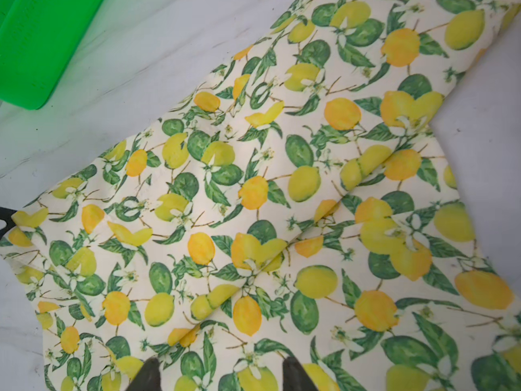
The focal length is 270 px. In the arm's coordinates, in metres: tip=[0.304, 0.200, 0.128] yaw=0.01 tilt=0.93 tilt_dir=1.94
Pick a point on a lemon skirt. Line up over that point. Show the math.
Lemon skirt: pixel (284, 227)
Where the gripper would land: (284, 351)
Error right in the picture: about 0.011 m
Error up in the picture: about 0.075 m
Picture right, in the arm's axes = (cos(yaw), sin(yaw)) = (cos(0.01), sin(0.01)) = (1.000, 0.010)
Picture up, in the arm's axes = (-sin(yaw), cos(yaw)) = (-0.010, 1.000)
Move = error right * picture right + error up * picture up = 0.011 * (1.000, 0.010) + 0.075 * (-0.010, 1.000) = (0.010, 0.075) m
Target = tip + move = (0.304, 0.200) + (0.010, 0.075) = (0.314, 0.275) m
Length of the move = sqrt(0.010^2 + 0.075^2) = 0.076 m
Lined up to begin with (within 0.02 m)? 0.076 >= 0.02, so no
